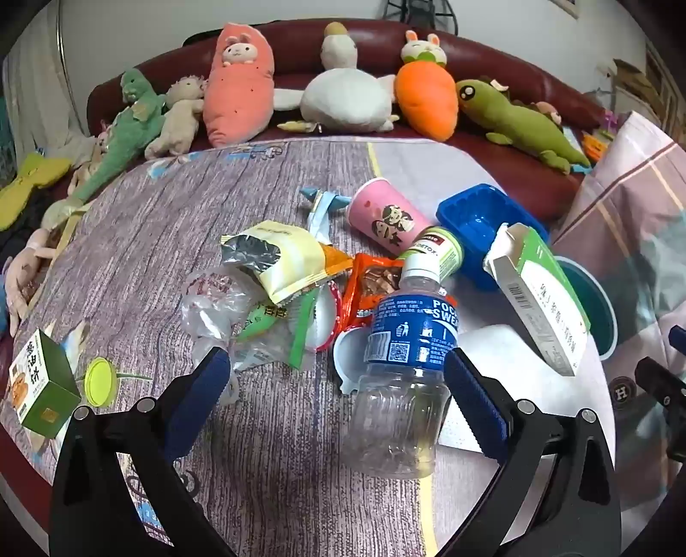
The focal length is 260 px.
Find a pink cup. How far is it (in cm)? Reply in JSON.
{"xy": [380, 211], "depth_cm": 27.4}
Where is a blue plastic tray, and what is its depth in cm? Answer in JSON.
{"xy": [475, 213], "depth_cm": 33.2}
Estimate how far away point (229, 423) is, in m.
0.177
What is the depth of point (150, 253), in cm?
31.1
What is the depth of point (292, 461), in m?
0.161
